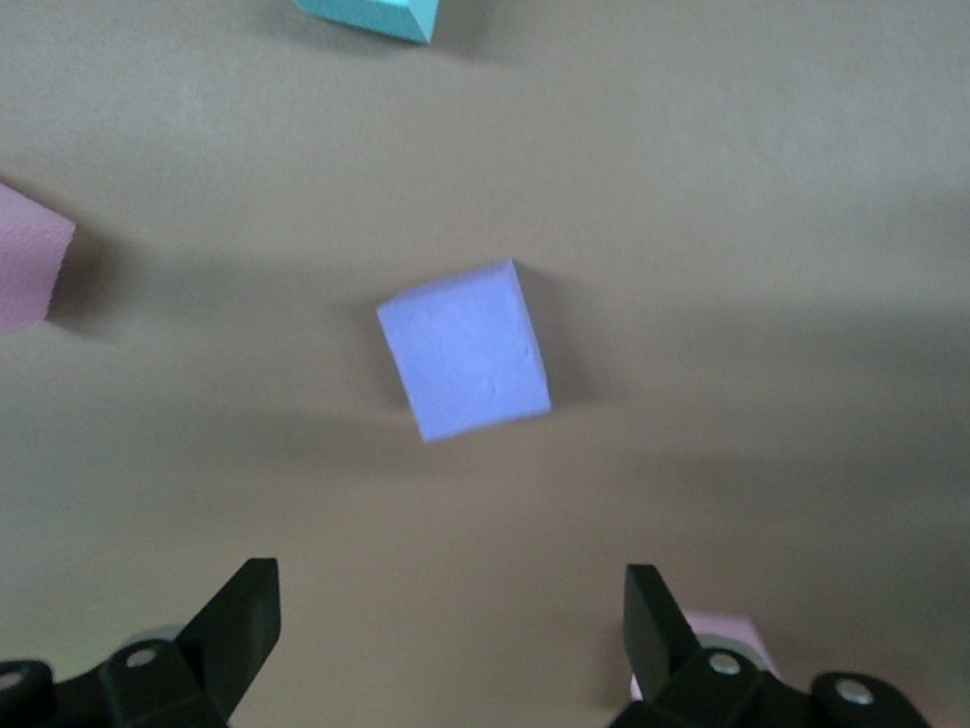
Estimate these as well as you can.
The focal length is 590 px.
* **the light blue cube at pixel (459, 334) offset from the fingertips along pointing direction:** 3 in.
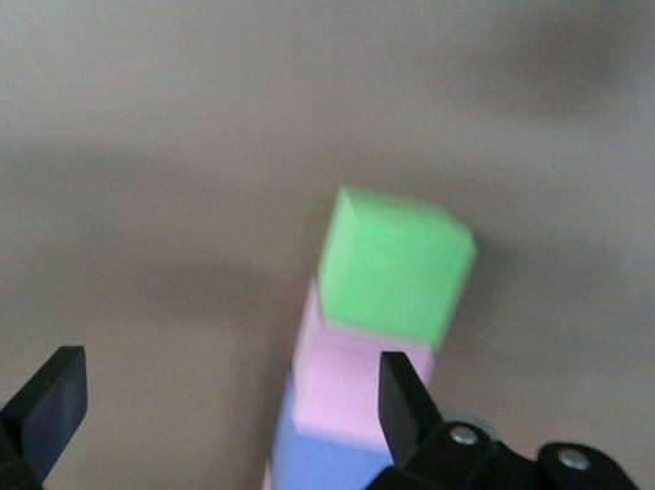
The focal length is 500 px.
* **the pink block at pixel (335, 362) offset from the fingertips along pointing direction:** 3 in.
